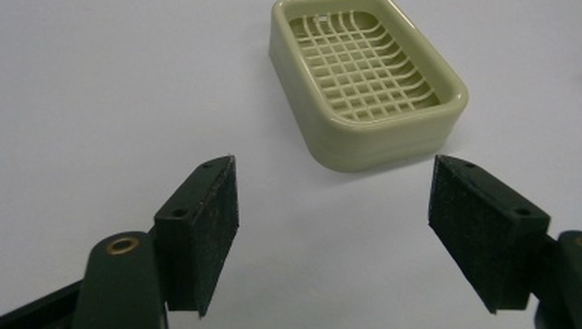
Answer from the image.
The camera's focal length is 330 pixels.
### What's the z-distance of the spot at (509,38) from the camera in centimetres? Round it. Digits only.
25

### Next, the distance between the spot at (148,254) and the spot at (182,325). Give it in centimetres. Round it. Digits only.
8

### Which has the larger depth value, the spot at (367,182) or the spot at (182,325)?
spot at (367,182)

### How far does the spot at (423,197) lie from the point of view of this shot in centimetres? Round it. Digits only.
17

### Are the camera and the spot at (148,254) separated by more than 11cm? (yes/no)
no

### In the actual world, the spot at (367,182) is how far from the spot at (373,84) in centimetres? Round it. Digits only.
6

